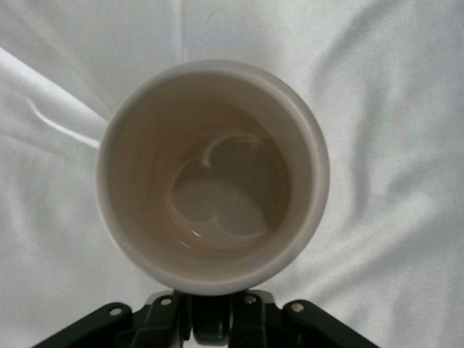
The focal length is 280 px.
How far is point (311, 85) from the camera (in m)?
0.207
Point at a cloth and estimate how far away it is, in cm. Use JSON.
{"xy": [374, 65], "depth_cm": 20.8}
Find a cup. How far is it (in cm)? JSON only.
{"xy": [213, 162], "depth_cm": 19.4}
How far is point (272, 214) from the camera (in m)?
0.186
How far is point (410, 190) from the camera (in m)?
0.192
